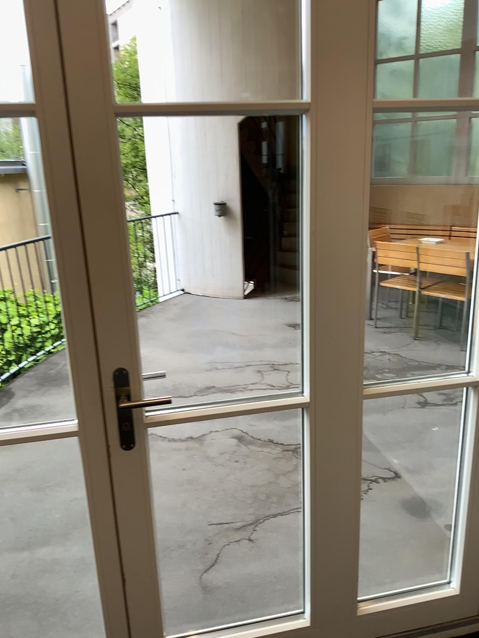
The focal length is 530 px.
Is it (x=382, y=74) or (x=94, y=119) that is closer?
(x=94, y=119)

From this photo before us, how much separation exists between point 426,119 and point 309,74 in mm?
1097

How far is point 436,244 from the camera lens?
6.27ft

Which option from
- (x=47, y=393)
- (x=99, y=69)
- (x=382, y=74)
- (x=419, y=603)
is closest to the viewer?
(x=99, y=69)

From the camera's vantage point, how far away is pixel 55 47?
112 centimetres

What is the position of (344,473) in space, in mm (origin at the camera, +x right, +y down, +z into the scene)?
(313, 479, 1571)

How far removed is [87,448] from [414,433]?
1658mm

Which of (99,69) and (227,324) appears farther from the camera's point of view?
(227,324)

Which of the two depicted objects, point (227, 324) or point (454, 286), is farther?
point (227, 324)

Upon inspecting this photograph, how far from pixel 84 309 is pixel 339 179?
2.33 ft

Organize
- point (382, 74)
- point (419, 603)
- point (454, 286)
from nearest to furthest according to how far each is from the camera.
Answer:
point (419, 603)
point (454, 286)
point (382, 74)

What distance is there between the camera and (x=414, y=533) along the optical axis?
7.57 ft

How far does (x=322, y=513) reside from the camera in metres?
1.60

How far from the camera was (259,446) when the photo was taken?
10.1 ft

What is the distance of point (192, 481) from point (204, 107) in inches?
78.7

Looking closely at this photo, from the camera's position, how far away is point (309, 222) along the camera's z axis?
137 centimetres

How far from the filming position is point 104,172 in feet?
4.01

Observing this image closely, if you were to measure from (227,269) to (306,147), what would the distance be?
2.72 m

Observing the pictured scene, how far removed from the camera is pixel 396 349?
265 centimetres

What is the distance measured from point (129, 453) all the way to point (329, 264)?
0.73 meters

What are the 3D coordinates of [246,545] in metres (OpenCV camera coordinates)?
(0.04, 1.00, 2.27)

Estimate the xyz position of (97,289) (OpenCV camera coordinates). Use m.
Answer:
(-0.34, -0.06, 1.28)

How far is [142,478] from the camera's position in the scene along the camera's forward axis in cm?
147
